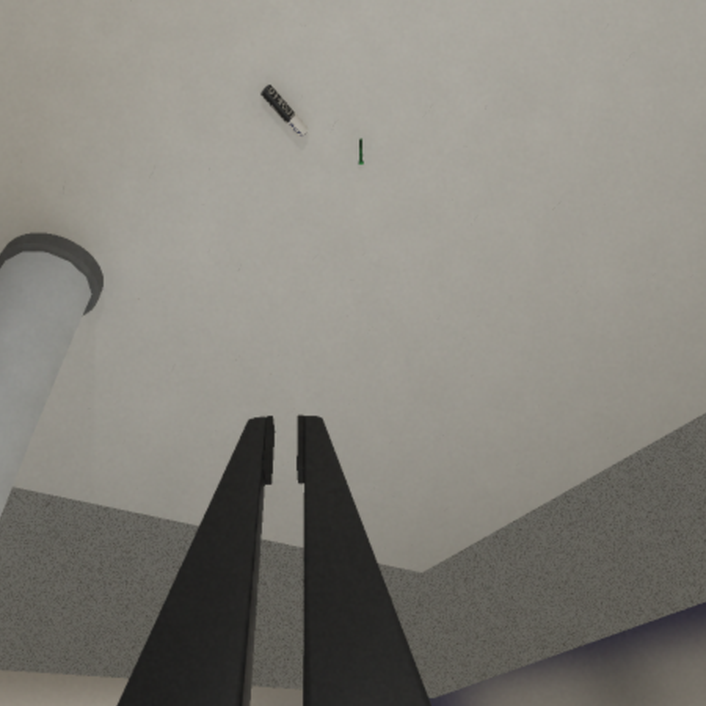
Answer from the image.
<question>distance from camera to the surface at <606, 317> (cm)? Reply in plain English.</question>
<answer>The surface at <606, 317> sits 58.5 centimetres from the camera.</answer>
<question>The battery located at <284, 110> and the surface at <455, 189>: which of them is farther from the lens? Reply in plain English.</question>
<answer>Of the battery located at <284, 110> and the surface at <455, 189>, the more remote from the camera is the surface at <455, 189>.</answer>
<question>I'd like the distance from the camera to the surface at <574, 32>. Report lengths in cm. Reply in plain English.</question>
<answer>From where the picture was taken, the surface at <574, 32> is about 35.8 centimetres away.</answer>
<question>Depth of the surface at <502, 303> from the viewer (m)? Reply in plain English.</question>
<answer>From where the picture was taken, the surface at <502, 303> is about 0.548 metres away.</answer>
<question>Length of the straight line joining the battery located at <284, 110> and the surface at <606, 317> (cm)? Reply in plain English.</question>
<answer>Straight-line distance, the battery located at <284, 110> to the surface at <606, 317>: 43.8 centimetres.</answer>
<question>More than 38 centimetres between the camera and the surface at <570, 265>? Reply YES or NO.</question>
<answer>YES</answer>
